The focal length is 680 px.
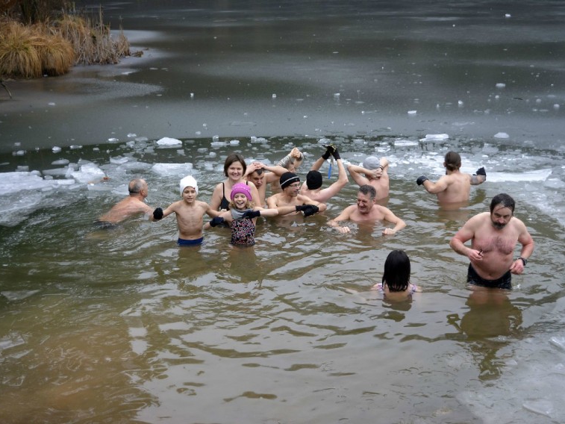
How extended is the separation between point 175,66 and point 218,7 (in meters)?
17.5

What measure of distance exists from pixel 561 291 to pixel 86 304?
4864mm

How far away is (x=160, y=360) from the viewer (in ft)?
19.2

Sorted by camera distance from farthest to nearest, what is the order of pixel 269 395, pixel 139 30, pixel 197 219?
pixel 139 30
pixel 197 219
pixel 269 395

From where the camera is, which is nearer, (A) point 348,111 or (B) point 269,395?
(B) point 269,395

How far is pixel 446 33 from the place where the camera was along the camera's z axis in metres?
23.5

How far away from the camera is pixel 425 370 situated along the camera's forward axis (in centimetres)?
563

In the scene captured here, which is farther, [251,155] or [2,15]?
[2,15]

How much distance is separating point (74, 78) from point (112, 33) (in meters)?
7.76

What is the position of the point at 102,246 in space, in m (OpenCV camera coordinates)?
(-2.24, 0.43, 8.46)

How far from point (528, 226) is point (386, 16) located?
22.5m

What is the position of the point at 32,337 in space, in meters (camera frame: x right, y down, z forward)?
(-2.29, 1.15, 6.23)

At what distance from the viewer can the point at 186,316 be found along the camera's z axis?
666 cm

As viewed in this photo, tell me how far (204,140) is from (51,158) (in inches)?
109

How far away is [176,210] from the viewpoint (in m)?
8.37

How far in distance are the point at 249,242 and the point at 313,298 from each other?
1616 millimetres

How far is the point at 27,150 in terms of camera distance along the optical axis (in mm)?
12309

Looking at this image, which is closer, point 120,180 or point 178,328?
point 178,328

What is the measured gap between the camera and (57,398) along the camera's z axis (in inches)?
207

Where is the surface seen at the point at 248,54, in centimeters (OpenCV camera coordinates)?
(-105, -493, 2118)

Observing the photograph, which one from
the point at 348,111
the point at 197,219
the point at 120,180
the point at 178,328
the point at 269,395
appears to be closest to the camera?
the point at 269,395

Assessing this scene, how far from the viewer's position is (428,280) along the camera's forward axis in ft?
24.3

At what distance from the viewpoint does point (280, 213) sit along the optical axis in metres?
9.13
